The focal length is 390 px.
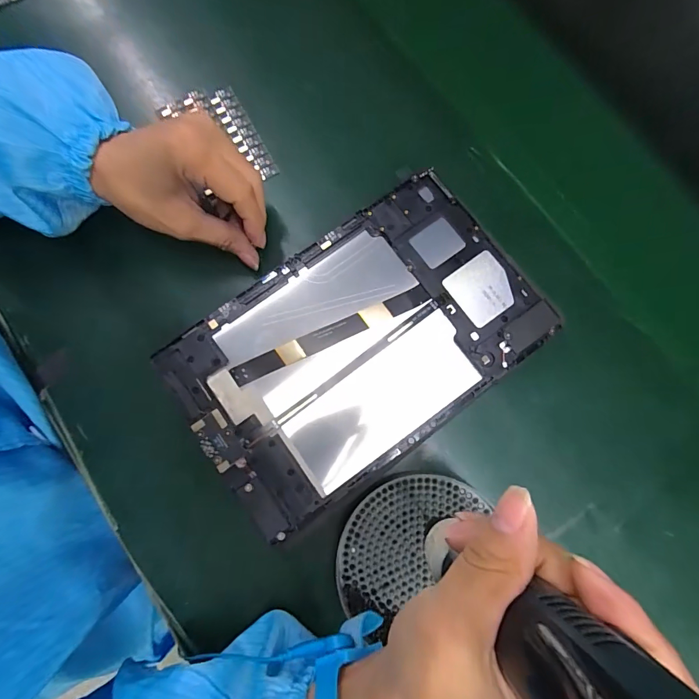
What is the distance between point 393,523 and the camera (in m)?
0.265

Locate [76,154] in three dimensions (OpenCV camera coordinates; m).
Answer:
(-0.165, -0.118, 0.236)

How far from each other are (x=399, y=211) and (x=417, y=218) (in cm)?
1.4

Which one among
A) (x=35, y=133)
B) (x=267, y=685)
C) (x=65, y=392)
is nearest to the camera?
(x=267, y=685)

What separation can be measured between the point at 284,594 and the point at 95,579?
5.25 inches

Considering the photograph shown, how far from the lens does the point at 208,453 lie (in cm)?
25.4

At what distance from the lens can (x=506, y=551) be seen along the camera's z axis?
0.138m

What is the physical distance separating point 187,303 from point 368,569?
0.769ft

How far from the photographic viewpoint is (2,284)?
302mm

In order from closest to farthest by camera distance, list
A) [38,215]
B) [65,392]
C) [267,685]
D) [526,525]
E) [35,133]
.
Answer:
[526,525] → [267,685] → [35,133] → [38,215] → [65,392]

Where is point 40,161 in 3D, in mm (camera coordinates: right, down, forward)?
(-181, -110, 229)

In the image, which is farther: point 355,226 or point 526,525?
point 355,226

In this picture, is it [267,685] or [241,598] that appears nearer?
[267,685]

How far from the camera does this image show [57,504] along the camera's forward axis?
269 mm

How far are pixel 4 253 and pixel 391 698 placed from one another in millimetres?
386

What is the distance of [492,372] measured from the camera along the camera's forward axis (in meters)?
0.257

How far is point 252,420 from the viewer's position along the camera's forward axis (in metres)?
0.256

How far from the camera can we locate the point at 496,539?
142mm

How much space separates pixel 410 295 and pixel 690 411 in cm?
22.3

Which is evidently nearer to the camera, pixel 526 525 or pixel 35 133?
pixel 526 525

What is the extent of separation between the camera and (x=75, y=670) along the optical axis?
1.085ft

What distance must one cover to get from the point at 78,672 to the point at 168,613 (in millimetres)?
160

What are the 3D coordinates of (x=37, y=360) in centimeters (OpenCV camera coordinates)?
(-23.0, 0.8, 28.8)
